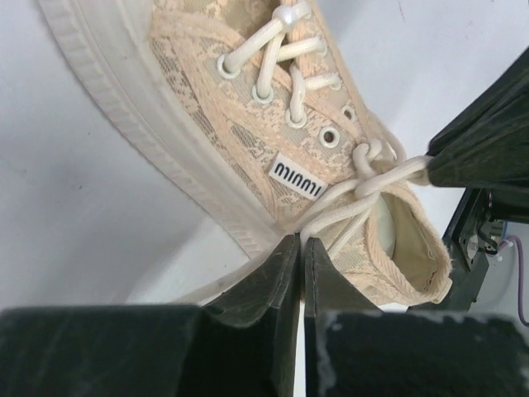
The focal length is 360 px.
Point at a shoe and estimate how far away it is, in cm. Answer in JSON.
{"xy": [213, 76], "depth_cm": 12.6}
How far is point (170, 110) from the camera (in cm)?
12.4
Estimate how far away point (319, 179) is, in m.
0.145
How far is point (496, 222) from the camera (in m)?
0.472
